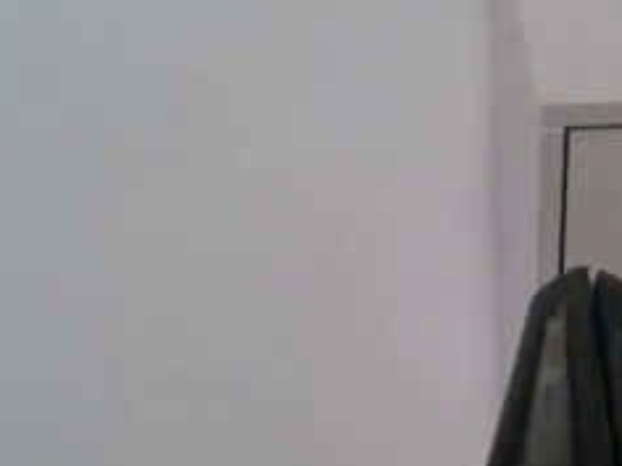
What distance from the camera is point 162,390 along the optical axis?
732mm

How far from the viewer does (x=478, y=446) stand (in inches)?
28.30

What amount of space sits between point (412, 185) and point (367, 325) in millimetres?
129

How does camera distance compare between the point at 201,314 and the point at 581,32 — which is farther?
the point at 201,314

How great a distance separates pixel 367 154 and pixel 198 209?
0.126 meters

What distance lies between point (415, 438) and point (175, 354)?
210 mm

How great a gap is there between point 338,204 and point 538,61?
0.322 meters

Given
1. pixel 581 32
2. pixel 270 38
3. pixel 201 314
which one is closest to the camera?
pixel 581 32

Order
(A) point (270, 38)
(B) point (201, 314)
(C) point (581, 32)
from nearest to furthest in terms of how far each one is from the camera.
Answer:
(C) point (581, 32)
(A) point (270, 38)
(B) point (201, 314)

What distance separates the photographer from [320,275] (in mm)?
651

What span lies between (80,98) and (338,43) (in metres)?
0.167

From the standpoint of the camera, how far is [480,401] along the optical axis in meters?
0.703

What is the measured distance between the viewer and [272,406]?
733 millimetres

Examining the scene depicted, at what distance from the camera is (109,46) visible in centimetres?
57.8

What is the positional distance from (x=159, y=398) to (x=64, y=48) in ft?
0.954

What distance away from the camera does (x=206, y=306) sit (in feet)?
2.232

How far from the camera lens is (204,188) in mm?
625

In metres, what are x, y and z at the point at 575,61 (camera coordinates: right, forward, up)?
(0.093, 0.299, 0.061)

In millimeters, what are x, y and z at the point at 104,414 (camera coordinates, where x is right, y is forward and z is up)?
(-166, 753, -151)

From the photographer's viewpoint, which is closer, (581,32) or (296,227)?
(581,32)

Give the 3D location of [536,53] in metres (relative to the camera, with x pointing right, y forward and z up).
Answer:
(0.080, 0.308, 0.065)

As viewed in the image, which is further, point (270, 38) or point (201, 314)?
point (201, 314)

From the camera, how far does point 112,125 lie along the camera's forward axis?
1.993 ft
